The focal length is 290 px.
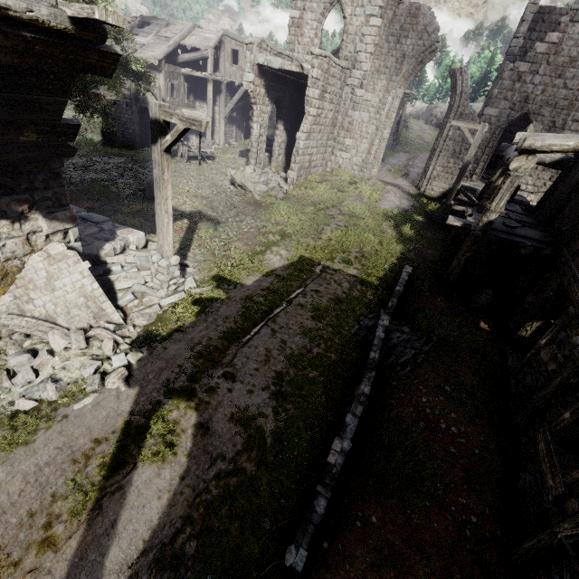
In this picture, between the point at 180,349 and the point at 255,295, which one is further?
the point at 255,295

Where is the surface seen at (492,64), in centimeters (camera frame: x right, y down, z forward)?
(4102, -4540, 5847)

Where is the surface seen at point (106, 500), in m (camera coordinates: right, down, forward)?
(-2.75, 3.17, 4.34)

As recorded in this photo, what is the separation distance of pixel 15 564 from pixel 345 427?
189 inches

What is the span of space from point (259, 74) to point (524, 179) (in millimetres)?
16392

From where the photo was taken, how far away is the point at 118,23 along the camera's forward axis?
3.74 meters

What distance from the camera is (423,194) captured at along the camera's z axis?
744 inches

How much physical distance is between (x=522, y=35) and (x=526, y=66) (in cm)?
425

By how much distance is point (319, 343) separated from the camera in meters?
7.57

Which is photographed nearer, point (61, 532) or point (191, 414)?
point (61, 532)

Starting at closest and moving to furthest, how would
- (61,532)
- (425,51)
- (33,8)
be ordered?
(33,8), (61,532), (425,51)

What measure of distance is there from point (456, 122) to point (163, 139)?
45.0 feet

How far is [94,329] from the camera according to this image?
648cm

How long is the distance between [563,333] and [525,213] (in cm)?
816

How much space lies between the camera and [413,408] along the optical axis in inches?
257

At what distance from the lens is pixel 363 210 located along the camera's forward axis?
51.6 ft

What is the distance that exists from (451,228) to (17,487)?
17.9 metres

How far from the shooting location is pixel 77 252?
6992mm

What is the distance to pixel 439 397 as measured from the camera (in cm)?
685

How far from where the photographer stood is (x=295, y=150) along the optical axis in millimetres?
16719

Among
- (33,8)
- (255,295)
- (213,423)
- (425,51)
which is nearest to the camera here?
(33,8)

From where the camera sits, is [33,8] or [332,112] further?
[332,112]

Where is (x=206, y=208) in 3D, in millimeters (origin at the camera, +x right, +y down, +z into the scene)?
(-3925, -3839, 13727)
